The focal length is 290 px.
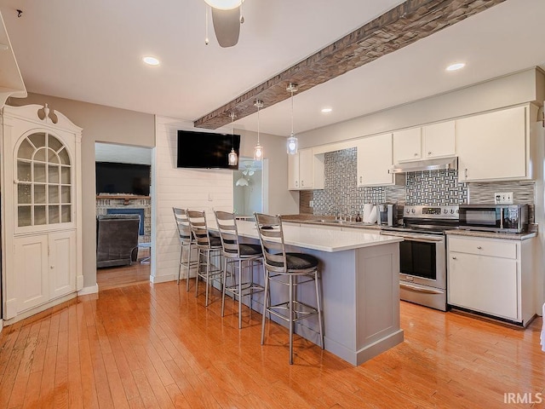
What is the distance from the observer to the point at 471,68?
2895 mm

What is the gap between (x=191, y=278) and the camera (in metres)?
4.77

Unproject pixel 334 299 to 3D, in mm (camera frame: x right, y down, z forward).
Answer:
(497, 764, 2352)

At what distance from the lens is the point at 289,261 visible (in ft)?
7.75

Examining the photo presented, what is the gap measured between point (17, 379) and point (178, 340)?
109 cm

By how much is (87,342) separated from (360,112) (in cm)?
429

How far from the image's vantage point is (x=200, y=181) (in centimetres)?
492

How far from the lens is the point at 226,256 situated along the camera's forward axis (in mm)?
3074

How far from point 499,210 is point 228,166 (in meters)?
3.70

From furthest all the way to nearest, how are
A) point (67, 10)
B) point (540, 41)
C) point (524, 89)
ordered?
point (524, 89), point (540, 41), point (67, 10)

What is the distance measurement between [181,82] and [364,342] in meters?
3.10

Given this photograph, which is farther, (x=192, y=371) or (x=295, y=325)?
(x=295, y=325)

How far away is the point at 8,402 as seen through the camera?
70.8 inches

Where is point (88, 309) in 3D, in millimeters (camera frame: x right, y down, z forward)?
(-2131, 1216, 3377)

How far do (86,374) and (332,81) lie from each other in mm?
3430

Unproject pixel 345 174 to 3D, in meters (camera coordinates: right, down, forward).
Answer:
(1.29, -0.54, 5.18)

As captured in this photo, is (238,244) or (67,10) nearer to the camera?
(67,10)

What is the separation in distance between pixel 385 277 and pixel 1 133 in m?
3.92

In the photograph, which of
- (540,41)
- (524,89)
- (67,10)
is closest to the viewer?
(67,10)

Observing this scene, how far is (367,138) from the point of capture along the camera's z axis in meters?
4.47

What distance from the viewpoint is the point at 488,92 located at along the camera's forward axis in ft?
10.5

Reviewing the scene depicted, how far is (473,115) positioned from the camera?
3.33 meters

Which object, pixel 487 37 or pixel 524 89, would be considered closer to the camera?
pixel 487 37
